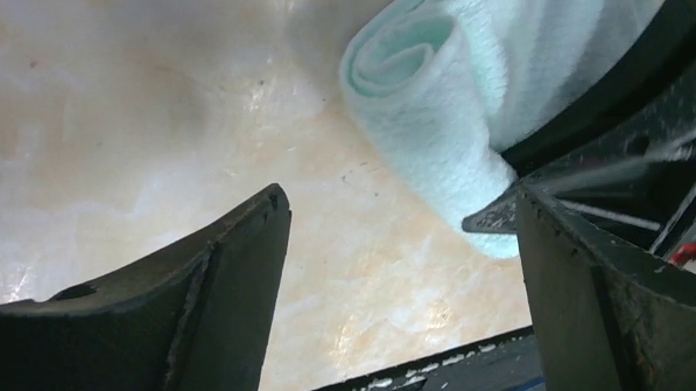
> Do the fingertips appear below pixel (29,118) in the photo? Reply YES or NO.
YES
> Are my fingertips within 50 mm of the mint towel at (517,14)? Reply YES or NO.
NO
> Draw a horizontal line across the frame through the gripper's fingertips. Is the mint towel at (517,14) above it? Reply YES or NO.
YES
